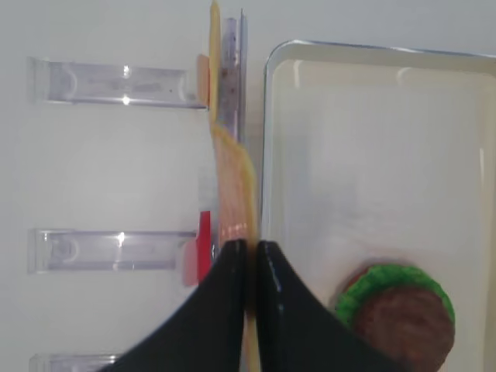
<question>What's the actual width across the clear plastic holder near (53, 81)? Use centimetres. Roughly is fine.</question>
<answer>3 cm</answer>
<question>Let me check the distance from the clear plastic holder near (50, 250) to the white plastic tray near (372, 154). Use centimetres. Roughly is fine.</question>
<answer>31 cm</answer>
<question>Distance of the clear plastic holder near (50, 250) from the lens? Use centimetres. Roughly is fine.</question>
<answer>34 cm</answer>
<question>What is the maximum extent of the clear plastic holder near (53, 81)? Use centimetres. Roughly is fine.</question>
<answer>15 cm</answer>
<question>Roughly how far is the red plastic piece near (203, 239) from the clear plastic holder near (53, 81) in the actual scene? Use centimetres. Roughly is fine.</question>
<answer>20 cm</answer>
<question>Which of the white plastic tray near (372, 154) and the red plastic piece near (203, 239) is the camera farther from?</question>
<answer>the white plastic tray</answer>
